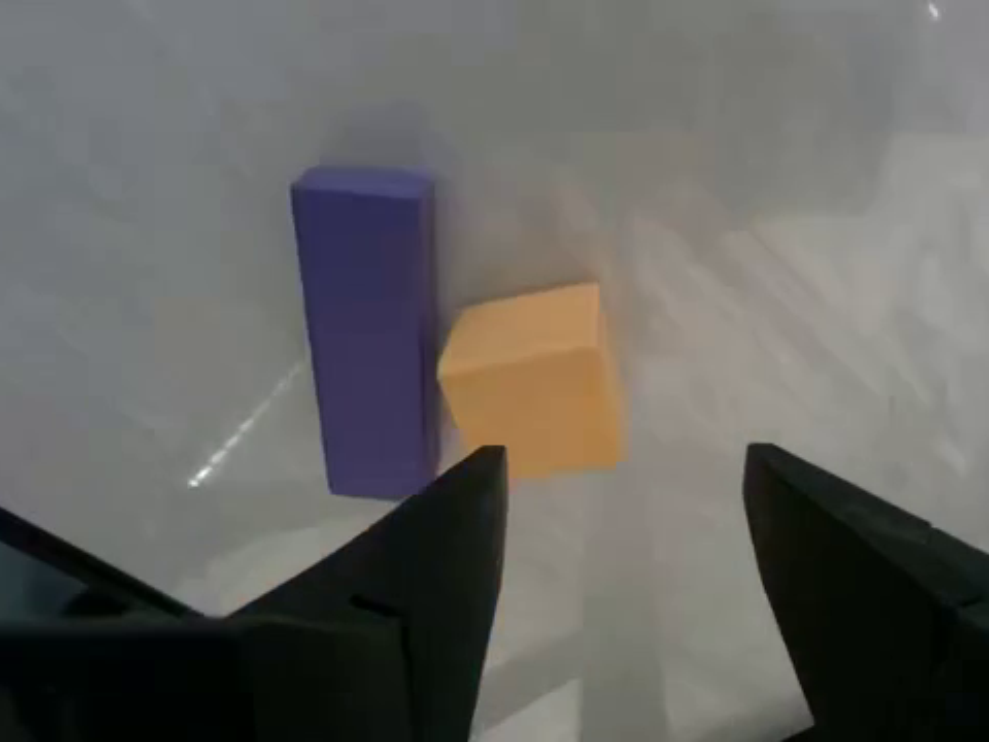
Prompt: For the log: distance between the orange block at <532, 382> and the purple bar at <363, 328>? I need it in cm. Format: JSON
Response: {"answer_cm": 3.7}

